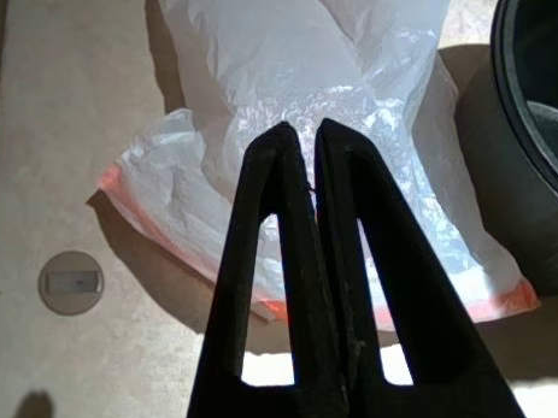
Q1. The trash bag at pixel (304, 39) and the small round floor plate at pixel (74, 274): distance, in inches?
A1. ~12.8 inches

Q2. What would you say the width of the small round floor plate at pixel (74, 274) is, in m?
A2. ~0.061 meters

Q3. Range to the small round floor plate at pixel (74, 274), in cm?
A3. ~77.1 centimeters

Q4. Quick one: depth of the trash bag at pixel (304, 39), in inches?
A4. ~24.7 inches

